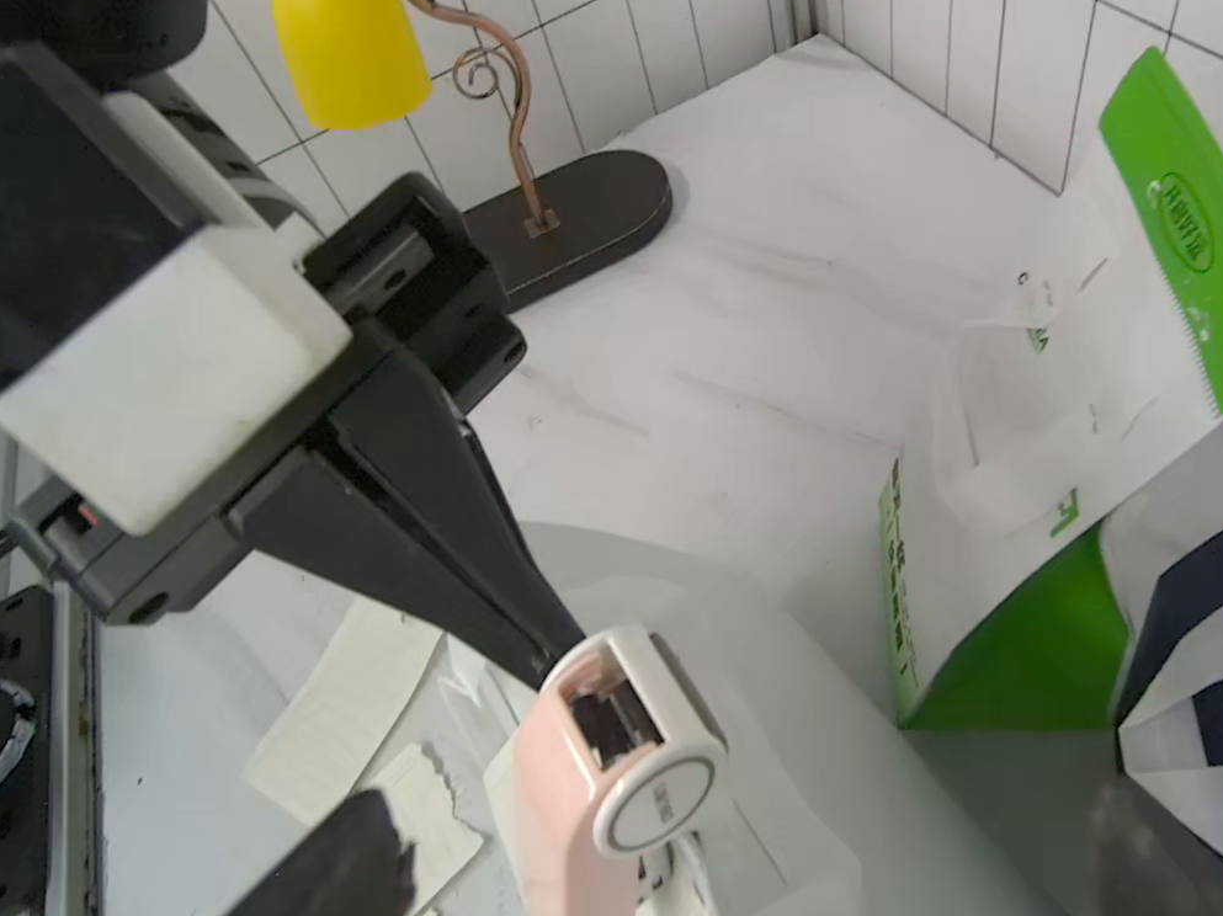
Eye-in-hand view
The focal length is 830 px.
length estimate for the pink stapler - 55 mm.
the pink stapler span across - 31 mm.
